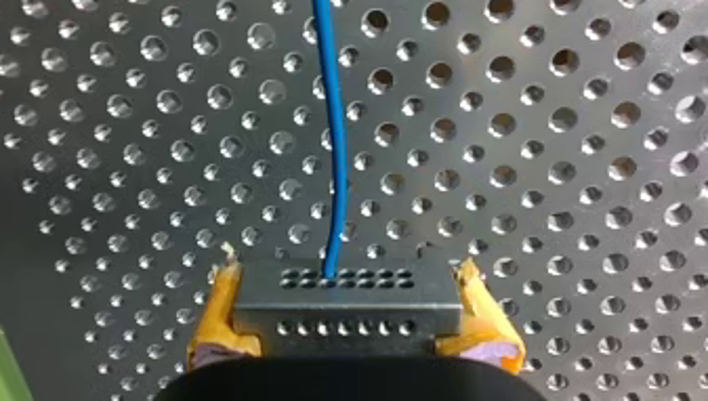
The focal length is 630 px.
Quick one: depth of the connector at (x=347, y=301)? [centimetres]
11.4 cm
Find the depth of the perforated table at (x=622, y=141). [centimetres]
22.1 cm
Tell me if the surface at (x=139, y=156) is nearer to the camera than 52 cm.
Yes
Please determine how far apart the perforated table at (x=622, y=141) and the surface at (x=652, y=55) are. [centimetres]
3.0 cm
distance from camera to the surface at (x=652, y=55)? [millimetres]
207 mm
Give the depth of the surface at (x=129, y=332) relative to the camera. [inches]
11.6 in
